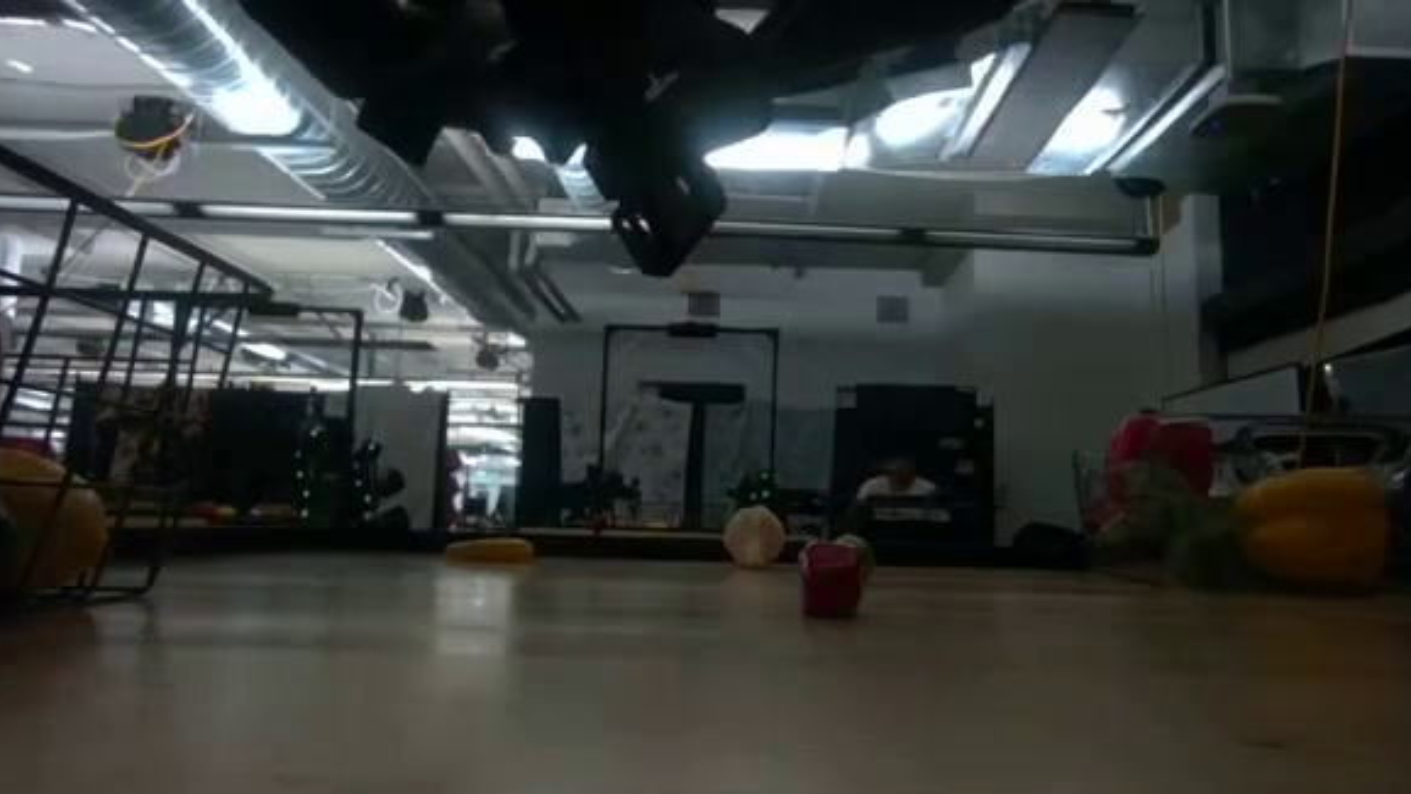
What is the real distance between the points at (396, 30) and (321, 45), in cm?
3.8
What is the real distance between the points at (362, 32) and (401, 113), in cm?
3.6
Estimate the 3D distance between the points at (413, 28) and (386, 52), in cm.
2.3
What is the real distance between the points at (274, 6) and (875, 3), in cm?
27.0
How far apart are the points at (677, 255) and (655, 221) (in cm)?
1.9
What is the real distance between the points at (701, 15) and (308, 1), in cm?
20.2
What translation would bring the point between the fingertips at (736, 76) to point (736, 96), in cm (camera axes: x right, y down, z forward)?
0.0, 0.8, -0.3
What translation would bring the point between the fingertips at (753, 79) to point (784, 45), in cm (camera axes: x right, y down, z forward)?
1.1, -0.7, -0.9
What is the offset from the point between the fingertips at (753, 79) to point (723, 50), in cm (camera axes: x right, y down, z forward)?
-0.9, -0.3, -1.3
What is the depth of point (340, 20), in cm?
35.4
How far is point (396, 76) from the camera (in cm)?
36.2
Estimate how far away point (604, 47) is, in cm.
26.8
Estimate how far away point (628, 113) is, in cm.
33.2
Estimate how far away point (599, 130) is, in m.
0.330
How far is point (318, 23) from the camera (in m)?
0.354
